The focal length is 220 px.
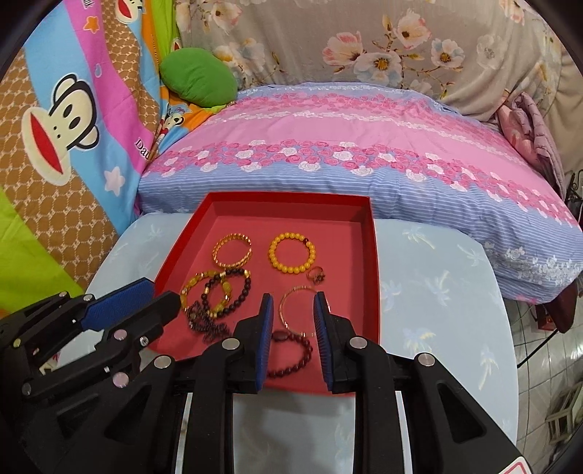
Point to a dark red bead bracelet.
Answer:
(295, 356)

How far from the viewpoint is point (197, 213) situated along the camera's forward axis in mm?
303

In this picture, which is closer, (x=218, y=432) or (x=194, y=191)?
(x=218, y=432)

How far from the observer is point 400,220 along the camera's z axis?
322 mm

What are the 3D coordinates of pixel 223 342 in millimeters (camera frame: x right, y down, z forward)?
(-26, 37, 78)

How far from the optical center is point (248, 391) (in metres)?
0.065

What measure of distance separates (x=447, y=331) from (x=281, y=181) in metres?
0.325

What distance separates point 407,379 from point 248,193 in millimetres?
302

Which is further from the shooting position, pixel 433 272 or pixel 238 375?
pixel 433 272

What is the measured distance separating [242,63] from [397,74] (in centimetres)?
70.4

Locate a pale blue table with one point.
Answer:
[437, 291]

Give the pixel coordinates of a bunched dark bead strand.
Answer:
(204, 322)

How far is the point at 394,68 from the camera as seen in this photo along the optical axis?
2.274 ft

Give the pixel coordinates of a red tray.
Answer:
(368, 255)

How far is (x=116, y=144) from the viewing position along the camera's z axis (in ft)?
1.130

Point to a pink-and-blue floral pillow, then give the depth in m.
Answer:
(346,138), 0.453 m

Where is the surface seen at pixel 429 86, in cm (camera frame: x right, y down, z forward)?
(63.2, -72.9, 70.3)

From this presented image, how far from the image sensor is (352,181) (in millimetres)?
343

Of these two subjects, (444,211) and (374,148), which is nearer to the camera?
(444,211)

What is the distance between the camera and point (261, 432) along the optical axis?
6.14 inches

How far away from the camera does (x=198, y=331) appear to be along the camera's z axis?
230mm

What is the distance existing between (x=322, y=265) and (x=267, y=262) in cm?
7.0
